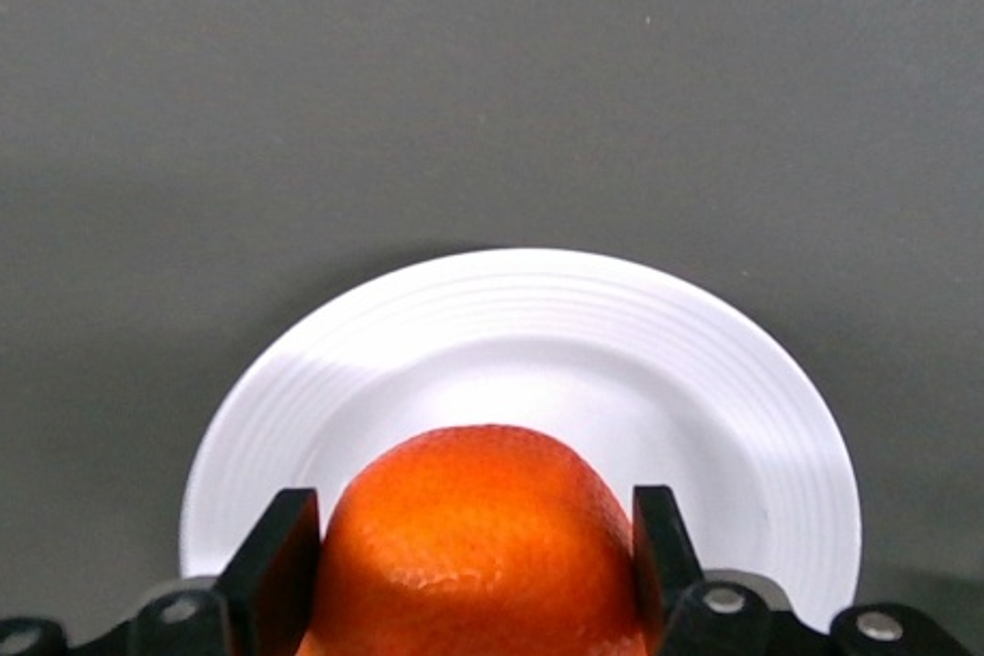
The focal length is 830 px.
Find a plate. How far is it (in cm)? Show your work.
Position in the image: (605, 354)
Opposite edges: (225, 400), (845, 452)
Size in pixels = sqrt((845 - 225)^2 + (452 - 400)^2) = 622 px
Real size: about 19.2 cm
Distance = focal length * real size / size in pixels = 830 * 19.2 / 622 = 25.6 cm
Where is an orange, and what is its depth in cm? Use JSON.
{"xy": [472, 624], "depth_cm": 13.4}
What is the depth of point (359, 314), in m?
0.24
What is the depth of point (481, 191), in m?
0.27
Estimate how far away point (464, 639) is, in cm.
13.4
